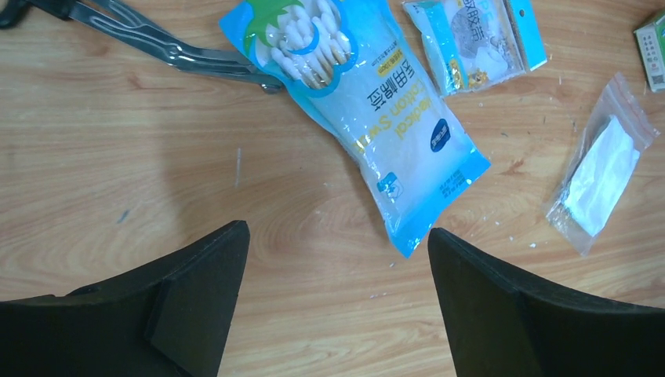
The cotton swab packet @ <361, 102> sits 0.189 metres from the camera.
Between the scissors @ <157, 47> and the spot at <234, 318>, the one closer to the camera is the scissors @ <157, 47>.
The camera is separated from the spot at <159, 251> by 0.185 metres.
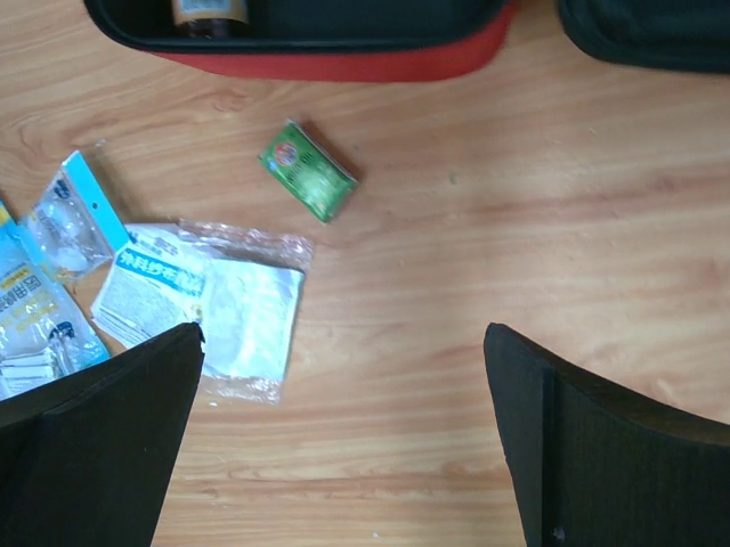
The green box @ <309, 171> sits 0.313 metres from the camera.
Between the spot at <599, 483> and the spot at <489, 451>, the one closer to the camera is the spot at <599, 483>.
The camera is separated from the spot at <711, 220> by 0.288 metres.
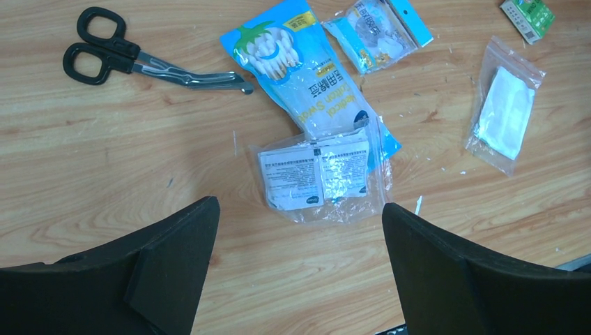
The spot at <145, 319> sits 0.083 metres from the camera.
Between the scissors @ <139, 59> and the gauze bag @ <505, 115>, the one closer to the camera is the scissors.
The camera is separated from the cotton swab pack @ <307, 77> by 0.264 metres.
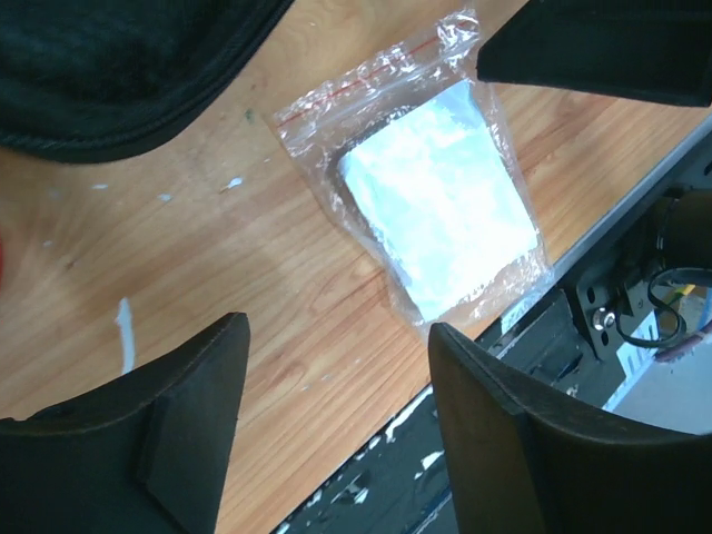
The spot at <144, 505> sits 0.074 metres from the camera.
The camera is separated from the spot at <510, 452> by 0.081 metres.
